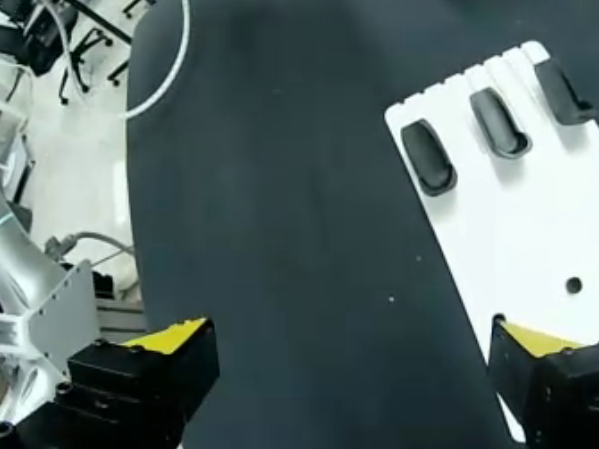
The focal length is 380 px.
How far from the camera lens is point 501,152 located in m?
0.233

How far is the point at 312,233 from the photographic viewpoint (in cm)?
33.9

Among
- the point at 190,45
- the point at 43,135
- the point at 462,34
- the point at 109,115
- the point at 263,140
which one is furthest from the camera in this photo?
the point at 43,135

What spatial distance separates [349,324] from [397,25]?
0.964ft

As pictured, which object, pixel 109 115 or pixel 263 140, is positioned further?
pixel 109 115

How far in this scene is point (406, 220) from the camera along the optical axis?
0.298 m

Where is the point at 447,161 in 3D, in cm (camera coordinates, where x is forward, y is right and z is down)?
(26.0, 10.9, -4.5)

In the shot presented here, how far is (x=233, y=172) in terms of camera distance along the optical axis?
40.2 cm

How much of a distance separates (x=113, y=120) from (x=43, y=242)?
3.414 feet

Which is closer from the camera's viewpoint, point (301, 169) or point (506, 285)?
point (506, 285)

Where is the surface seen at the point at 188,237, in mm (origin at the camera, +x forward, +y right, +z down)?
(418, -127, 16)

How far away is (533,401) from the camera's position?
2.64 inches

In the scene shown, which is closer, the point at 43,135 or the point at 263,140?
the point at 263,140

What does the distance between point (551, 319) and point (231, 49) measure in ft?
1.532

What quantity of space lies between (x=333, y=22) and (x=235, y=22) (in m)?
0.165

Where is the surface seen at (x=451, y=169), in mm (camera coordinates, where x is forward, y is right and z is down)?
(252, 108, -39)

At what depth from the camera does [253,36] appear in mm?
438

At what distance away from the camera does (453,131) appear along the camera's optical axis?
283mm

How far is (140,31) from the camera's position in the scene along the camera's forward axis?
0.614 meters

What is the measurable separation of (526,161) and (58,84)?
3766 mm

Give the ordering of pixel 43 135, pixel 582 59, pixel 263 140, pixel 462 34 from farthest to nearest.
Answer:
pixel 43 135
pixel 263 140
pixel 462 34
pixel 582 59

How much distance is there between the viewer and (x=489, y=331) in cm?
24.2

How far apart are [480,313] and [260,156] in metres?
0.261
